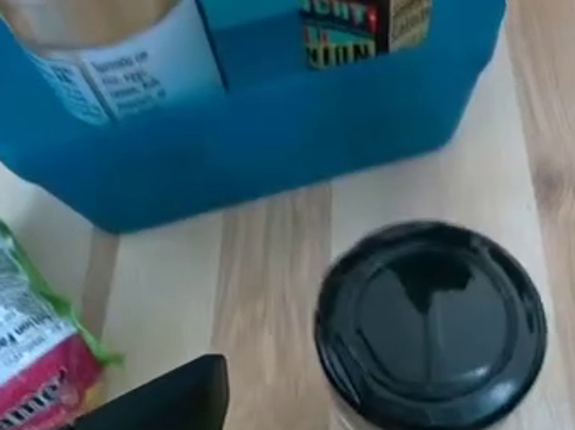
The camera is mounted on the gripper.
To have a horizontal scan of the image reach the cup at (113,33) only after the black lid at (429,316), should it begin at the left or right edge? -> right
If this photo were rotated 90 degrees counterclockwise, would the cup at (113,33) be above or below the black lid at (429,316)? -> below
